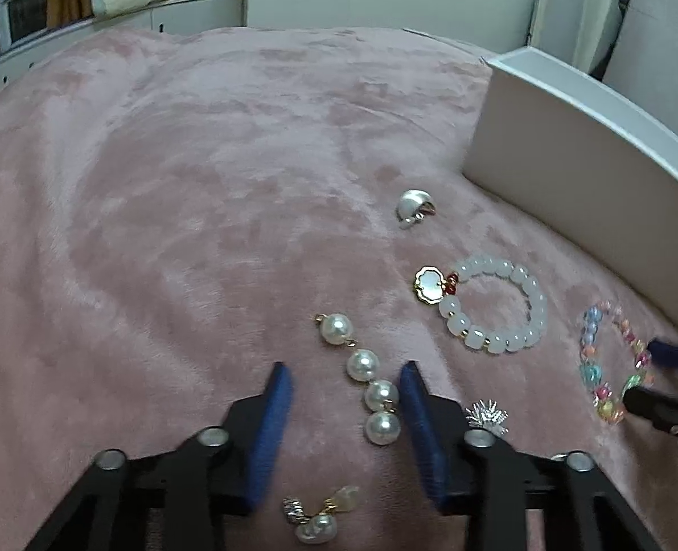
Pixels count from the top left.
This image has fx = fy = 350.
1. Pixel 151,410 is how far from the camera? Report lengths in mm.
92 millimetres.
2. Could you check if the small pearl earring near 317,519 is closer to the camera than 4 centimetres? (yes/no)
No.
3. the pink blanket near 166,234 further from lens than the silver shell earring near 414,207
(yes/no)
No.
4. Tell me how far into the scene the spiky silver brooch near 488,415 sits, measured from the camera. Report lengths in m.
0.125 metres.
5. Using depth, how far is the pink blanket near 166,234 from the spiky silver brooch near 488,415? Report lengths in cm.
15.7 centimetres.
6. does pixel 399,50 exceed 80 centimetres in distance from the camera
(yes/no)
No.
